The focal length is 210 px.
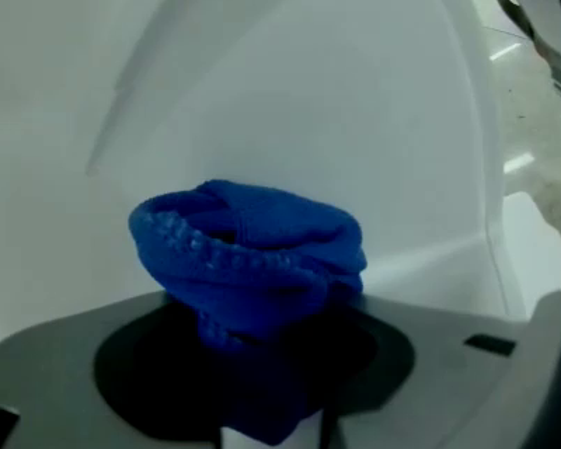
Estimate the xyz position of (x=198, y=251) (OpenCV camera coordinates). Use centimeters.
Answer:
(-2.5, 0.9, 6.2)

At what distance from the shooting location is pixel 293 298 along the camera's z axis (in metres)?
0.074

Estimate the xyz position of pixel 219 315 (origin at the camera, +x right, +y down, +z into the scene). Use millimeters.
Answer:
(-20, 31, 70)

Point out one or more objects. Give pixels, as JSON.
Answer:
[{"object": "blue cloth", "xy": [247, 256]}]

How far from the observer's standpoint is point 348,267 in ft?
0.288

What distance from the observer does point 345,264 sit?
8.7 cm

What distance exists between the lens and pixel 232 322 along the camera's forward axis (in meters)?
0.071

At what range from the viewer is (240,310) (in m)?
0.070

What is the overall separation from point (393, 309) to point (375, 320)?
0.011 metres

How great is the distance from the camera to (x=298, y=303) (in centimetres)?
7.4

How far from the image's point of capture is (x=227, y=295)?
67 millimetres

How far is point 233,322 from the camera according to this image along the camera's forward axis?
0.071m
